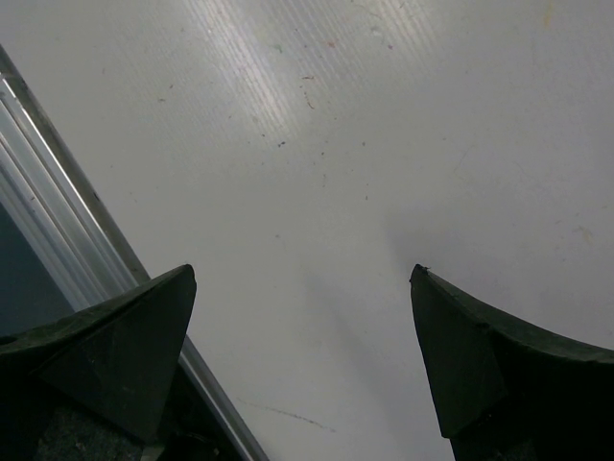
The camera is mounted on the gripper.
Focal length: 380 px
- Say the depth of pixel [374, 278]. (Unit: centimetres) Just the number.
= 30.1
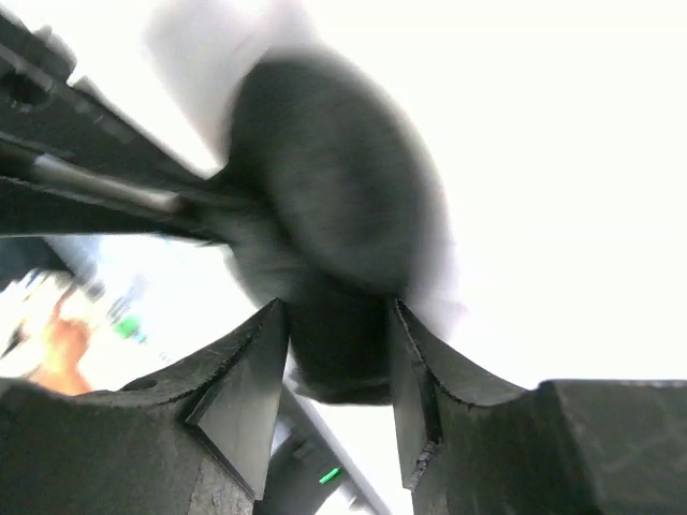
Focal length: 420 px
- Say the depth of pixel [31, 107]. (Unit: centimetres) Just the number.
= 9.5
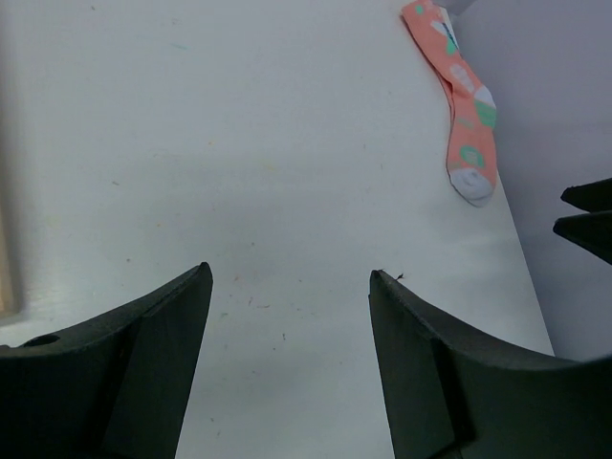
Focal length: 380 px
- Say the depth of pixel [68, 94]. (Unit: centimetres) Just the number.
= 35.4
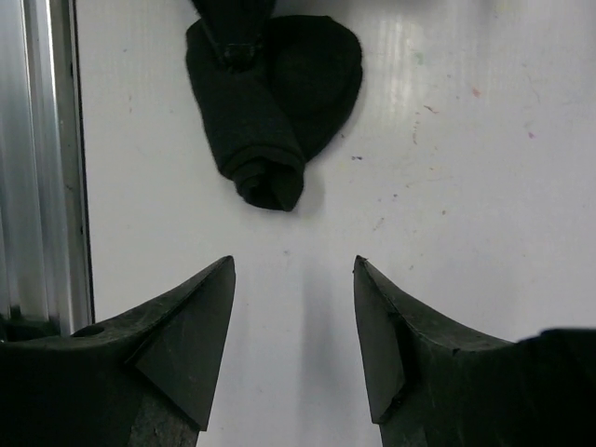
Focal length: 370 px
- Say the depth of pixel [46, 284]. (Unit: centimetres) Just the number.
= 25.7
